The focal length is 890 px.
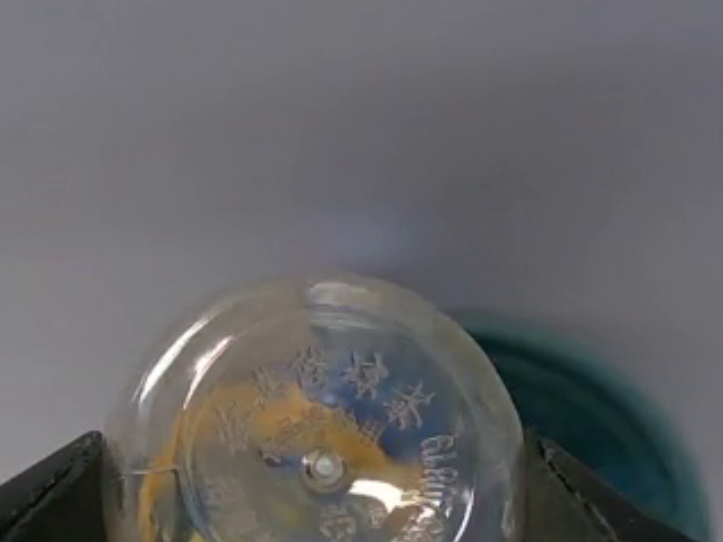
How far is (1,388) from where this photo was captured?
506mm

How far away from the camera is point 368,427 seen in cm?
13.3

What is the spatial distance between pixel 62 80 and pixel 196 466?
29.6 centimetres

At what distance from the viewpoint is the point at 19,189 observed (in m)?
0.421

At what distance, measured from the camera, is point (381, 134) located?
14.96 inches

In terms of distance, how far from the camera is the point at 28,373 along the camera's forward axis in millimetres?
495

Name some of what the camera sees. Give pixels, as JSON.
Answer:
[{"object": "clear bottle", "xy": [313, 486]}]

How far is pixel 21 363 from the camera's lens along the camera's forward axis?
0.492m

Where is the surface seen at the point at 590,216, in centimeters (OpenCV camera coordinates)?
(9.9, -2.3, 39.1)

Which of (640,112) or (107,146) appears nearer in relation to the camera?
(640,112)

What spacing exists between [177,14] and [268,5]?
0.037m

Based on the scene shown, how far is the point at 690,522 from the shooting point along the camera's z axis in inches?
12.46

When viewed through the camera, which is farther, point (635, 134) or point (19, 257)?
point (19, 257)

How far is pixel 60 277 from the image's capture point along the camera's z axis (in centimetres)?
45.0

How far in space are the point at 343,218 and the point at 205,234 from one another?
0.222 feet

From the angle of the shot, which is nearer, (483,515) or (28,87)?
(483,515)

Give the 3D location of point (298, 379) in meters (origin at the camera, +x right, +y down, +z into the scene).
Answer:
(-0.010, 0.017, 0.134)

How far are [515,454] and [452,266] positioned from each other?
0.280 meters
